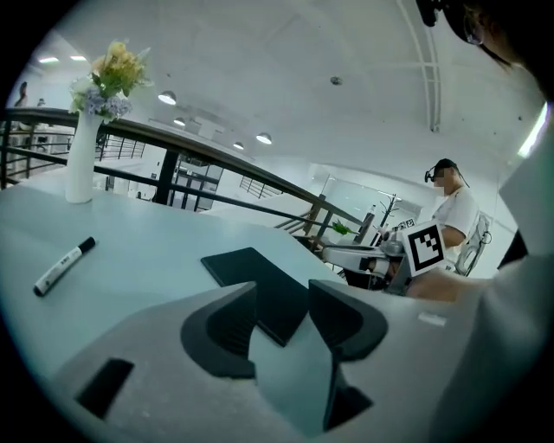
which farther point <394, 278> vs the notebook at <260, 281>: the notebook at <260, 281>
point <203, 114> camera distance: 12.1 ft
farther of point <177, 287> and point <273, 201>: point <273, 201>
